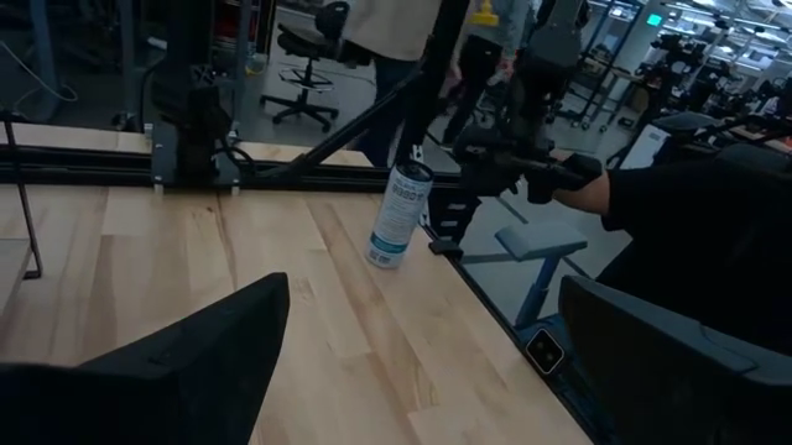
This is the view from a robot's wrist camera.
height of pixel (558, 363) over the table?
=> 1.5 inches.
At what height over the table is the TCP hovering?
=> 11.6 inches.
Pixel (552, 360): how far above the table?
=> 1.3 inches.
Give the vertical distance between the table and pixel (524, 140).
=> 9.6 inches.
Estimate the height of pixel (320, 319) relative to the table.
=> 0.0 inches.
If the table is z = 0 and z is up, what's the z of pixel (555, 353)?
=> 1.6 inches.
